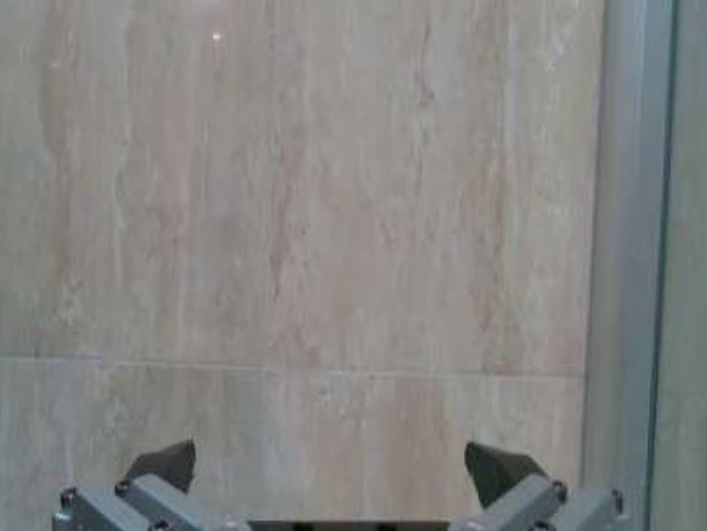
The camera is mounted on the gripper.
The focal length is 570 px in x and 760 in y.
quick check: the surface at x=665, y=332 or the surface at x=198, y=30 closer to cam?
the surface at x=198, y=30
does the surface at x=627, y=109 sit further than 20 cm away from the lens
yes
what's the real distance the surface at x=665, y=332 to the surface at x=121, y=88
43.9 cm
